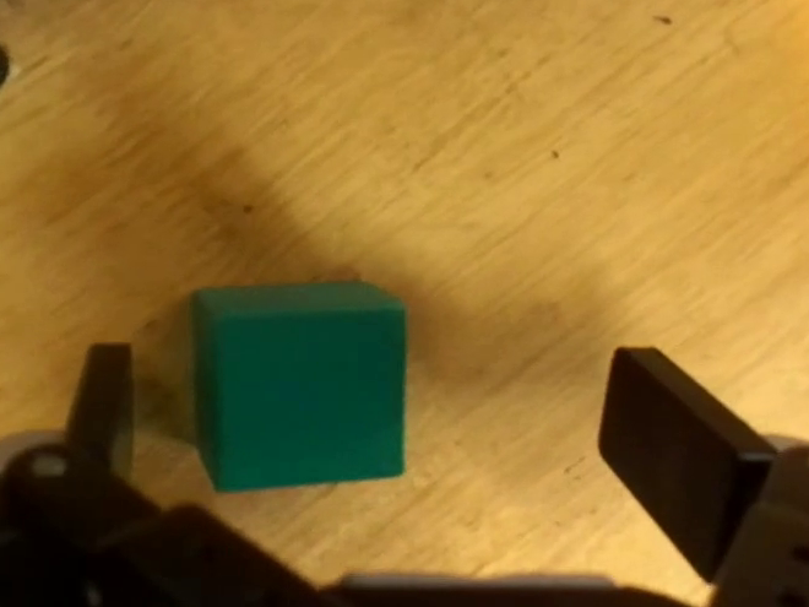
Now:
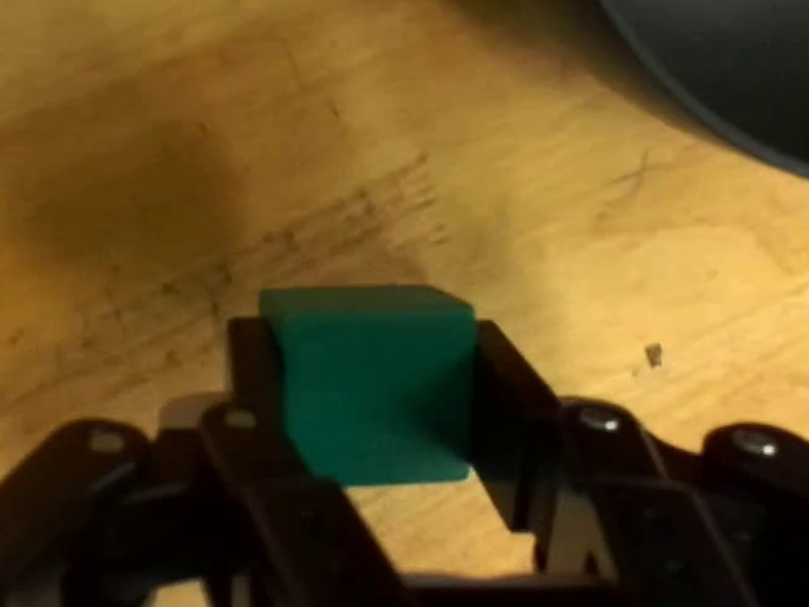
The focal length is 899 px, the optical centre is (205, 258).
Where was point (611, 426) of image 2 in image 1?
on the gripper
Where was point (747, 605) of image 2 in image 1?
on the gripper
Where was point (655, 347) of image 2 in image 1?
out of view
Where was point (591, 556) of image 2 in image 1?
on the gripper
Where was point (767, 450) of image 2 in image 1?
on the gripper
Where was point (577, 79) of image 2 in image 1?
out of view
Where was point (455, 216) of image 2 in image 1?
out of view
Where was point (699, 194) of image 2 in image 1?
out of view
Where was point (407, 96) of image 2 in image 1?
out of view
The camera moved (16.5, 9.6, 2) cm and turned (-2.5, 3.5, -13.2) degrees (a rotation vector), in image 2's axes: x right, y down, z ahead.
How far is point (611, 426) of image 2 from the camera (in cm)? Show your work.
Match in image 1: it moves with the camera, so can't triangulate
Estimated depth ≈ 12.5 cm
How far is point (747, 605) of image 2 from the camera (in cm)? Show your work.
Match in image 1: it moves with the camera, so can't triangulate
Estimated depth ≈ 8.2 cm
